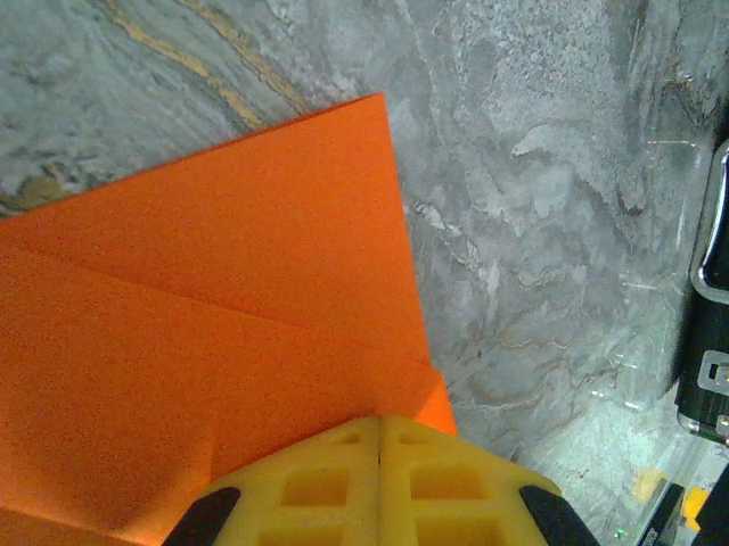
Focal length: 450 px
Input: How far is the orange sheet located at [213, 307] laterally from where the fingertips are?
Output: left by 2.3 cm
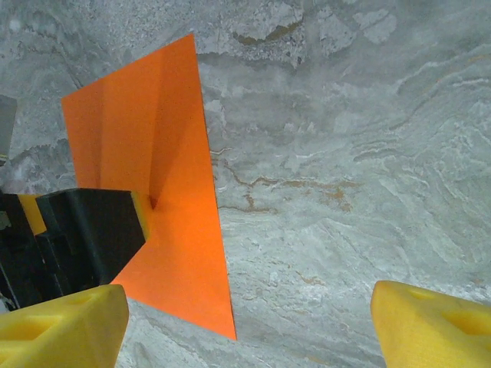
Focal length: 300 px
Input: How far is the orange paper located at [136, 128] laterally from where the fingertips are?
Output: left by 8.2 cm
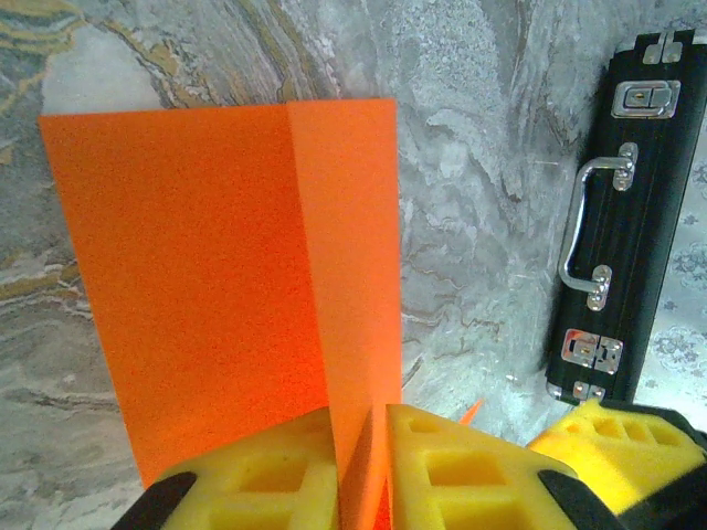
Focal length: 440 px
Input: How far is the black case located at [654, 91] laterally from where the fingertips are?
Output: right by 21.2 cm
